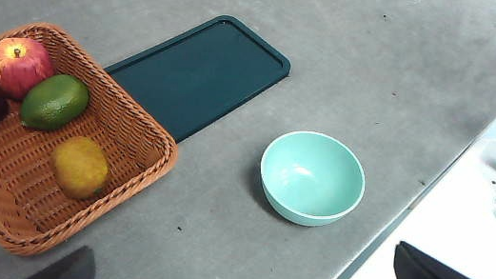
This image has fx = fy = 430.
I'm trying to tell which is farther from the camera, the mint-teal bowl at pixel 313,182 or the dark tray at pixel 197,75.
The dark tray.
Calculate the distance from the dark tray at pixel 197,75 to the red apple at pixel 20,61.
23.1 centimetres.
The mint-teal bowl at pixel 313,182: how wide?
11.9 centimetres.
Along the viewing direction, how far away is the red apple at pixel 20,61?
50.6 centimetres.
